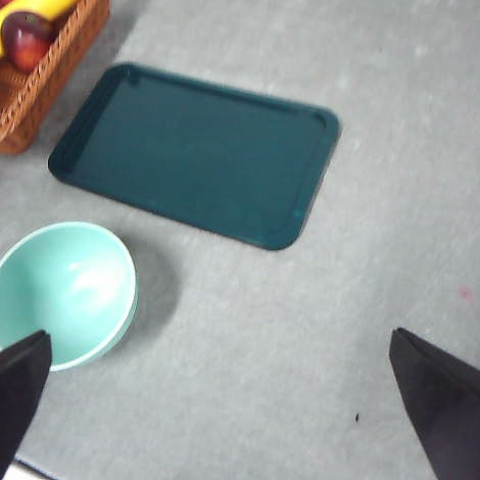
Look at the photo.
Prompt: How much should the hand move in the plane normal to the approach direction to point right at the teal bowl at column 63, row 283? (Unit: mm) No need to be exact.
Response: 140 millimetres to the left; 119 millimetres down

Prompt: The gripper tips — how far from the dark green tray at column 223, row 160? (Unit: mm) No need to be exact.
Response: 347 millimetres

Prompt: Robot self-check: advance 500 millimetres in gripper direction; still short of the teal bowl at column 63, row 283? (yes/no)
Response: no

